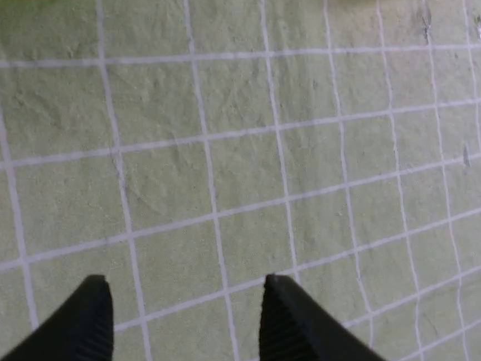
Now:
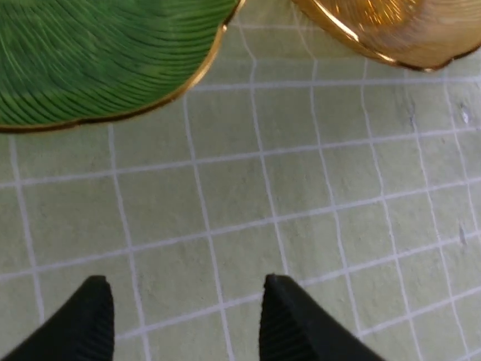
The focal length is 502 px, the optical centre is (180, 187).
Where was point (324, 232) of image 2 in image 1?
[327, 145]
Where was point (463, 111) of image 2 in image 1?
[479, 26]
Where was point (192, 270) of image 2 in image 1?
[186, 177]
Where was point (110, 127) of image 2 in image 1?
[98, 7]
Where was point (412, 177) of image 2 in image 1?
[422, 92]
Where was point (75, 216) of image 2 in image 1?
[58, 108]
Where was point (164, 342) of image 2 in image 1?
[154, 251]
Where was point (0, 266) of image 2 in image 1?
out of view
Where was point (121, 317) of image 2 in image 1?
[109, 223]
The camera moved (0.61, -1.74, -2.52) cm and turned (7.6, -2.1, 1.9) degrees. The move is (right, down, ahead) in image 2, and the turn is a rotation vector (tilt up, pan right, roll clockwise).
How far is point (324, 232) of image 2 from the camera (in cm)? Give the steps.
Match in image 1: (327, 145)
Lens distortion: small
Without the rotation = (327, 145) rotated by (-7.6, 2.1, -1.9) degrees = (346, 206)
Parallax in y = 206 - 232 = -26 px
Pixels from centre = 206 - 187 = 19 px
Depth = (focal length * move down - pixels from centre * move ahead) / parallax = (502 * (-1.74) - 19 * (-2.52)) / (-26) = (-873.48 - (-47.88)) / (-26) = -825.6 / (-26) = 31.8 cm
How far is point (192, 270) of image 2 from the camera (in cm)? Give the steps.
Match in image 1: (186, 177)
Lens distortion: small
Without the rotation = (186, 177) rotated by (-7.6, 2.1, -1.9) degrees = (205, 243)
Parallax in y = 243 - 270 = -27 px
Pixels from centre = 243 - 187 = 56 px
Depth = (focal length * move down - pixels from centre * move ahead) / parallax = (502 * (-1.74) - 56 * (-2.52)) / (-27) = (-873.48 - (-141.12)) / (-27) = -732.36 / (-27) = 27.1 cm
